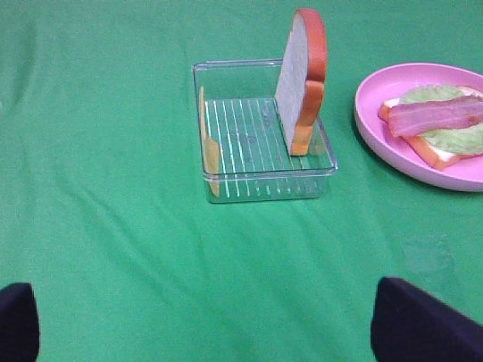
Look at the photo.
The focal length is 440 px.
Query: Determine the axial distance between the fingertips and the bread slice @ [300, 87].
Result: 0.357 meters in the pointing direction.
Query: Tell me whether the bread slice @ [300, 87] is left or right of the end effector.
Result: Right, judging by the image.
